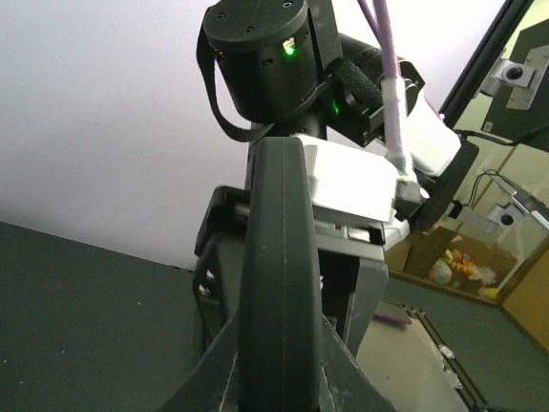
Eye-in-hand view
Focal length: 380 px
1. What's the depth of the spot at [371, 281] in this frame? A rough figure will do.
20cm
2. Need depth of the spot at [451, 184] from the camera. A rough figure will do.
44cm
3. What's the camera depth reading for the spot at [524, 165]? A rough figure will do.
291cm
